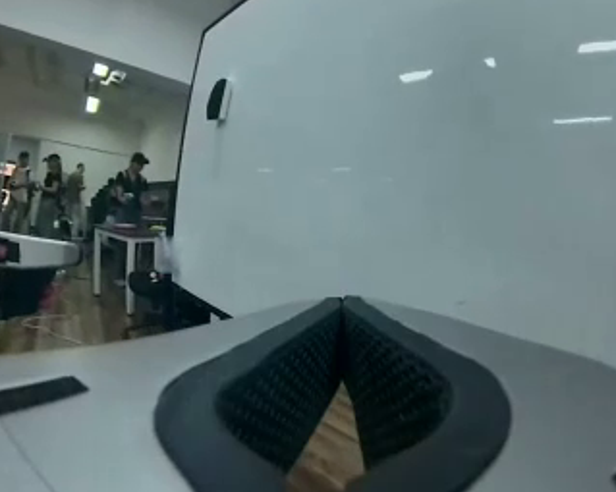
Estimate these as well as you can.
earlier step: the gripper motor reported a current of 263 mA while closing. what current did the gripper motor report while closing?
263 mA
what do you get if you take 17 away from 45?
45 minus 17 is 28.
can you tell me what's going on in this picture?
a gripper with dark textured fingers is in front of a big whiteboard, with a few people standing around a room with tables in the background on the left.
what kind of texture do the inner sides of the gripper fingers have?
they're covered in rows of small raised bumps.
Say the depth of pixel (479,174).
33.4cm
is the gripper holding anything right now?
no, nothing that i can see
